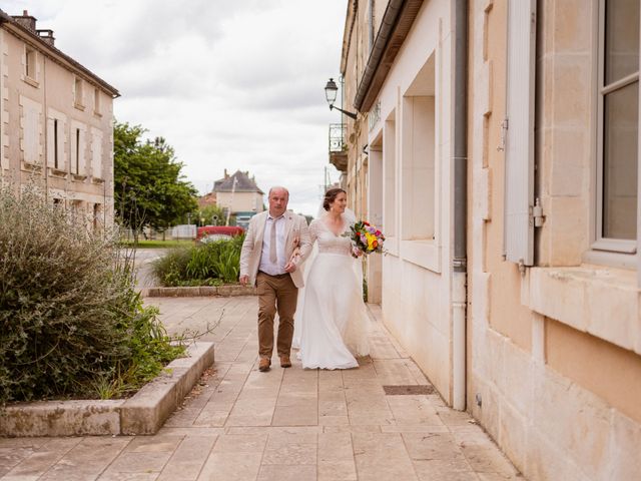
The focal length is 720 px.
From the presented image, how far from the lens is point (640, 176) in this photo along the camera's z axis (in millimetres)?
2871

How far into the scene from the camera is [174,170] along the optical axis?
176 ft

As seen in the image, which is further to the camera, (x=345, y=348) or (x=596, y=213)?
(x=345, y=348)

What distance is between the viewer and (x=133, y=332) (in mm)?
6449

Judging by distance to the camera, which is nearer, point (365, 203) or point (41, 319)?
point (41, 319)

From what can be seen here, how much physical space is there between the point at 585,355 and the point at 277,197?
481 cm

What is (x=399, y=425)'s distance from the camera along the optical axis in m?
5.43

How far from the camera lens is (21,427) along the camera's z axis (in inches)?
200

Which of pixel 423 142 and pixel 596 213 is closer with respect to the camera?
pixel 596 213

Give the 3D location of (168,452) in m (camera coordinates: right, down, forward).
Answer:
(-1.00, 1.40, 4.77)

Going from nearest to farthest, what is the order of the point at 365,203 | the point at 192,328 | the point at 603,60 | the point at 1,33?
the point at 603,60, the point at 192,328, the point at 365,203, the point at 1,33

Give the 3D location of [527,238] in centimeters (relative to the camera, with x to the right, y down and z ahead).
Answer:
(115, -1, 402)

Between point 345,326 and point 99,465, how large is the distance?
161 inches

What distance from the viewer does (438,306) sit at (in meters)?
6.56

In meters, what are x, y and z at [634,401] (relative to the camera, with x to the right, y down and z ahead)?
(1.24, 0.64, 2.87)

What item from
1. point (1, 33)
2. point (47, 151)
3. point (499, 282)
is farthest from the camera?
point (47, 151)

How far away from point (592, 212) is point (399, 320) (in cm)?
566

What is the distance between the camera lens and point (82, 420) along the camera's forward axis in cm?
511

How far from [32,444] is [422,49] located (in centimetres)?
527

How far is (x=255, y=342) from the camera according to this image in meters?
9.53

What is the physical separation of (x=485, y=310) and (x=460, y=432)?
0.90 metres

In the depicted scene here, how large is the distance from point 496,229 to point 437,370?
205cm

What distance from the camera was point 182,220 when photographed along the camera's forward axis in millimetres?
56688
